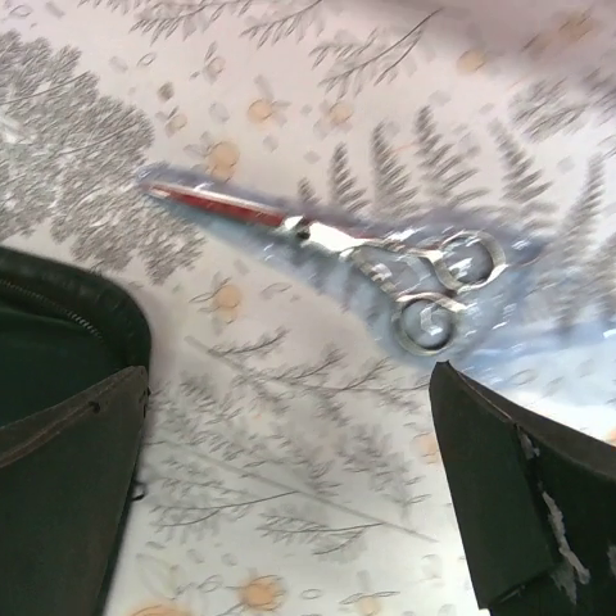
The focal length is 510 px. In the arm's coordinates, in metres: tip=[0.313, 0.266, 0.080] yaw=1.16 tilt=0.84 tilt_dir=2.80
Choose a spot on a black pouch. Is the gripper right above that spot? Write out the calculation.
Black pouch: pixel (14, 401)
Going straight down, the gripper lands at: (303, 352)
Gap right in the image ≈ -0.125 m
Gap up in the image ≈ -0.021 m
Image right, in the arm's axes = (cos(yaw), sin(yaw)) = (cos(1.16), sin(1.16)) = (0.399, 0.917)
Image up, in the arm's axes = (-sin(yaw), cos(yaw)) = (-0.917, 0.399)
Move = gap right × image right + gap up × image up = -0.125 × (0.399, 0.917) + (-0.021) × (-0.917, 0.399) = (-0.031, -0.123) m
Target = tip + move = (0.313, 0.266) + (-0.031, -0.123) = (0.282, 0.143) m
Length of the move = √((-0.031)² + (-0.123)²) = 0.127 m
Lined up (within 0.02 m)? 0.127 ≥ 0.02, so no
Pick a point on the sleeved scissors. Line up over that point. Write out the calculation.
Sleeved scissors: pixel (313, 234)
Going straight down, the gripper lands at: (303, 352)
Gap right in the image ≈ 0.004 m
Gap up in the image ≈ 0.050 m
Image right, in the arm's axes = (cos(yaw), sin(yaw)) = (cos(1.16), sin(1.16)) = (0.399, 0.917)
Image up, in the arm's axes = (-sin(yaw), cos(yaw)) = (-0.917, 0.399)
Move = gap right × image right + gap up × image up = 0.004 × (0.399, 0.917) + 0.050 × (-0.917, 0.399) = (-0.044, 0.024) m
Target = tip + move = (0.313, 0.266) + (-0.044, 0.024) = (0.269, 0.290) m
Length of the move = √((-0.044)² + 0.024²) = 0.050 m
Lined up before the move (within 0.02 m)? 0.050 ≥ 0.02, so no
